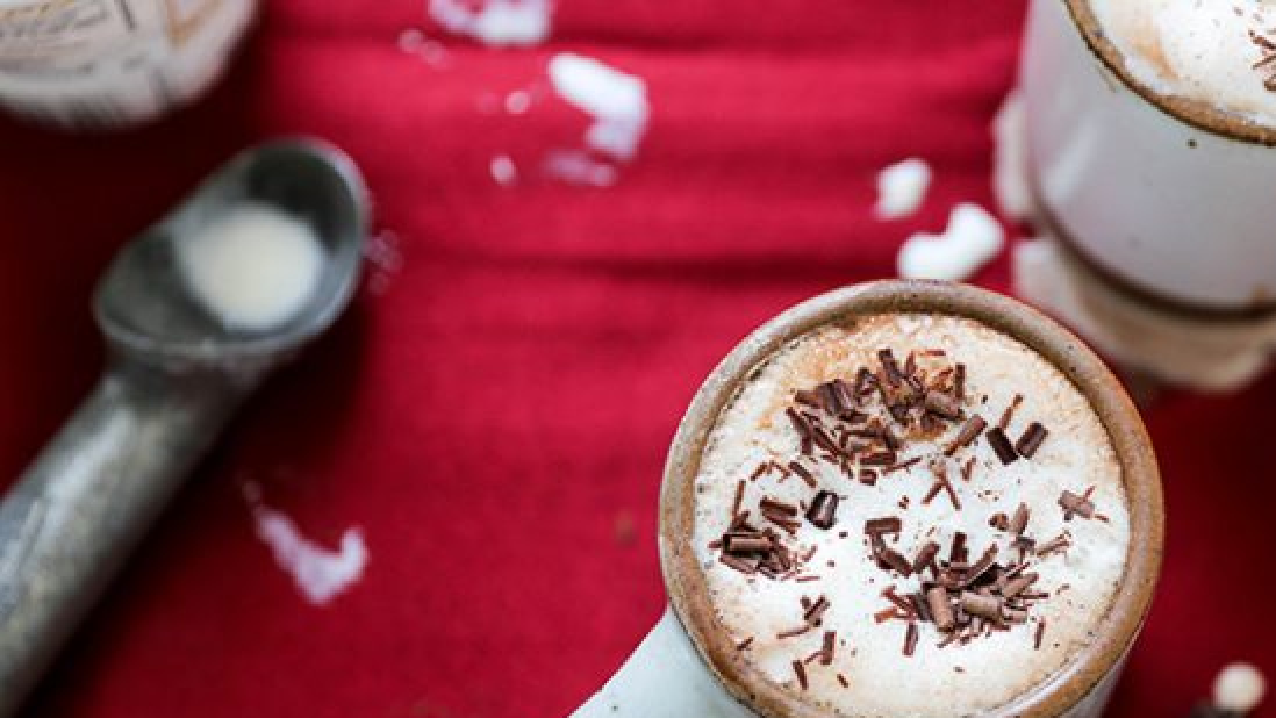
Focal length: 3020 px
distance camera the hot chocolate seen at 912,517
54.5 cm or so.
